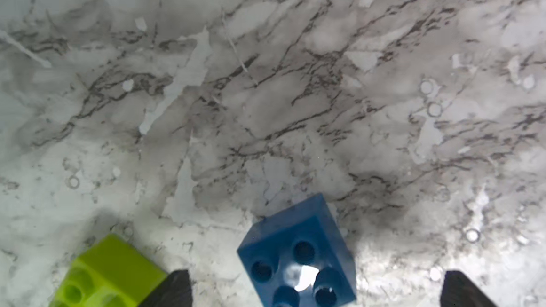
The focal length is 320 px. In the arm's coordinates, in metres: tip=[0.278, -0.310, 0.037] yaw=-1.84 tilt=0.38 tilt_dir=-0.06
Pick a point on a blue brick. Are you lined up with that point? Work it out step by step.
Blue brick: at (296, 262)
Spot straight below the gripper: (311, 276)
Offset right in the picture: about -0.004 m
Offset up in the picture: about 0.004 m
Picture right, in the arm's axes = (cos(yaw), sin(yaw)) = (cos(-1.84), sin(-1.84)) = (-0.266, -0.964)
Picture up, in the arm's axes = (-sin(yaw), cos(yaw)) = (0.964, -0.266)
Move = offset right * picture right + offset up * picture up = -0.004 * (-0.266, -0.964) + 0.004 * (0.964, -0.266) = (0.005, 0.003) m
Target = tip + move = (0.278, -0.310) + (0.005, 0.003) = (0.283, -0.307) m
Length of the move = sqrt(0.005^2 + 0.003^2) = 0.006 m
Lined up (within 0.02 m)? 0.006 < 0.02, so yes
